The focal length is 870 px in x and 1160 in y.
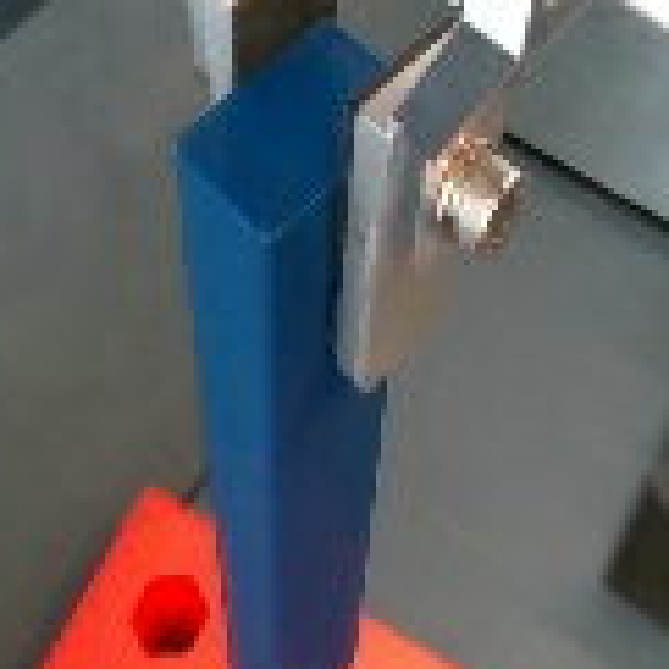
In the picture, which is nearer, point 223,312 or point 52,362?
point 223,312

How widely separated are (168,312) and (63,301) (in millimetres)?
63

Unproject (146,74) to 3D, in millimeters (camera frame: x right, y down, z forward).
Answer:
(-107, -109, 494)

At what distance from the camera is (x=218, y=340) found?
0.477 ft

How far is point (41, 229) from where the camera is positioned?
44.5 centimetres

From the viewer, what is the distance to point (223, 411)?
0.157 meters

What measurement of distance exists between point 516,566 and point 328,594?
304 millimetres

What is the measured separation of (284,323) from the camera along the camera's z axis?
133mm

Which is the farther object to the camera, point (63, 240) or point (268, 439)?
point (63, 240)

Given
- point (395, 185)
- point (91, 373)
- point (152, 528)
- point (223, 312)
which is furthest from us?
point (91, 373)

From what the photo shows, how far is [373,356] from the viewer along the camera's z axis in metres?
0.135

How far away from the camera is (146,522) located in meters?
0.429

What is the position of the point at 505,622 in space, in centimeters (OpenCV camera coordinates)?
(9.2, 11.7, 46.7)

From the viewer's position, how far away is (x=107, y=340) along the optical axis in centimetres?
46.5

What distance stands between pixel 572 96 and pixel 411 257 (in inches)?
22.47

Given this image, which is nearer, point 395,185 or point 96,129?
point 395,185

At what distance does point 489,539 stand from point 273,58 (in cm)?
38.6

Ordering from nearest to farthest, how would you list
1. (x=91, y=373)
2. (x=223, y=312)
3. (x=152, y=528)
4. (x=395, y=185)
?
(x=395, y=185) < (x=223, y=312) < (x=152, y=528) < (x=91, y=373)

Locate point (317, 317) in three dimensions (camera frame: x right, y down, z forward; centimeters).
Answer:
(-0.3, -0.2, 14.0)

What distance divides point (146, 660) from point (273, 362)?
28.6 centimetres

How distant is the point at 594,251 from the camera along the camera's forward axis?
24.49 inches

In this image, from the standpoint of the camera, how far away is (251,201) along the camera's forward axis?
0.410 ft
